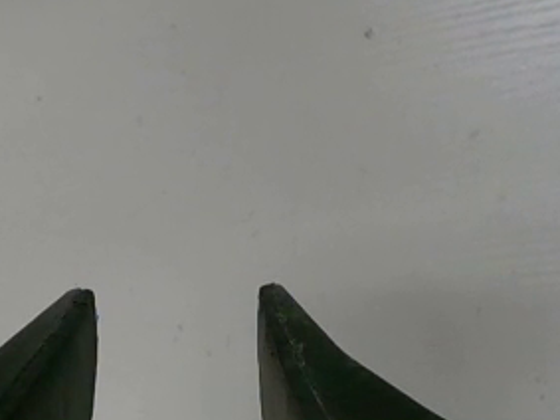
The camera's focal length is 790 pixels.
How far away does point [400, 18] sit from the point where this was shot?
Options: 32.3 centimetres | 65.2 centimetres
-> 32.3 centimetres
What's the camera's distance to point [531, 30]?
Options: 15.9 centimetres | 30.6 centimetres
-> 30.6 centimetres
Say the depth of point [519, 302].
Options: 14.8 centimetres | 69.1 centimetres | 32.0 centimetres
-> 32.0 centimetres
